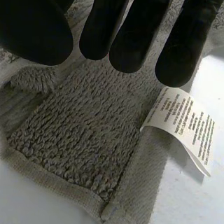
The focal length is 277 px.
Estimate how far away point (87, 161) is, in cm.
12.0
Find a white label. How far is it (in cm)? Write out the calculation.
Location: (184, 127)
Edges: (153, 104), (211, 144)
Size in pixels = √((211 - 153)² + (144 - 104)²) = 70 px
Actual size ≈ 3.8 cm
Depth = focal length · actual size / size in pixels = 277 · 3.8 / 70 = 15.0 cm
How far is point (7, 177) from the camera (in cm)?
10.7
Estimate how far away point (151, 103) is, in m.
0.163
